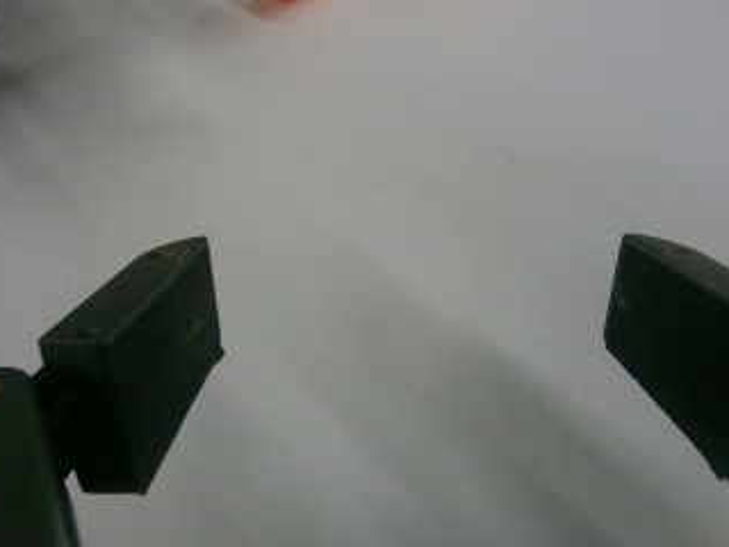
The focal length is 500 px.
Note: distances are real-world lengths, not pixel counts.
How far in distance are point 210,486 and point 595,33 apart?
212 millimetres

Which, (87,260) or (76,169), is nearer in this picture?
(87,260)

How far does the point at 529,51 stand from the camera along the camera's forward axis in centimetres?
19.6

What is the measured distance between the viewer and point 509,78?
0.626 ft

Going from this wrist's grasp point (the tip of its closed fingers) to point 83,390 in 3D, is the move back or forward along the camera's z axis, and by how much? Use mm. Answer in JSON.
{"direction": "back", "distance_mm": 44}

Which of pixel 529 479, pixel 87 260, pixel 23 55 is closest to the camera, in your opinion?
pixel 529 479

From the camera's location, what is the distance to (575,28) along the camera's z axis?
19.7 centimetres

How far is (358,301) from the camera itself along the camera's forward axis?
0.156 m

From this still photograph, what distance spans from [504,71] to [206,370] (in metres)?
0.162

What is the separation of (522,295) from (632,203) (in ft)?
0.154

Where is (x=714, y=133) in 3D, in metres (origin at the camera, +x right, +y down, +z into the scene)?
(0.115, -0.046, 0.159)

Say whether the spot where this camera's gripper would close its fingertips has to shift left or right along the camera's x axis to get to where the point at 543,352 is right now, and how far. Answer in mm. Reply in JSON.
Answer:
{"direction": "right", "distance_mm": 38}

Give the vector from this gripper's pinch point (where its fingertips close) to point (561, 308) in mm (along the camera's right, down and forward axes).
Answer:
(45, 4, 28)

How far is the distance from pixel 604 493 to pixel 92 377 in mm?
112

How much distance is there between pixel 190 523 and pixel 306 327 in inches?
2.43

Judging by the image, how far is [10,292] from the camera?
188 millimetres

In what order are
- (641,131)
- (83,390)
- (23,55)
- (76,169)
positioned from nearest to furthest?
(83,390) < (641,131) < (76,169) < (23,55)

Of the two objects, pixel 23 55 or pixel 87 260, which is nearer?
pixel 87 260

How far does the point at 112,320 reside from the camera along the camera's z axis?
0.235ft

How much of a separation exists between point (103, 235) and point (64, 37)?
0.156m

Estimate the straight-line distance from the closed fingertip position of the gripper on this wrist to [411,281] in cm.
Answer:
4.4

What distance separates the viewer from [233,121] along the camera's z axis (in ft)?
0.693

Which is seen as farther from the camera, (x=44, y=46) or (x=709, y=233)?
(x=44, y=46)

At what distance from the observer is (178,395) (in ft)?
0.284

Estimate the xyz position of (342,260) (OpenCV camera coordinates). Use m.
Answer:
(-0.007, -0.004, 0.165)

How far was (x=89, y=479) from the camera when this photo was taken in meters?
0.073

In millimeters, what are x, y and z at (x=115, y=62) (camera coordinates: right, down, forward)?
(-126, -107, 253)
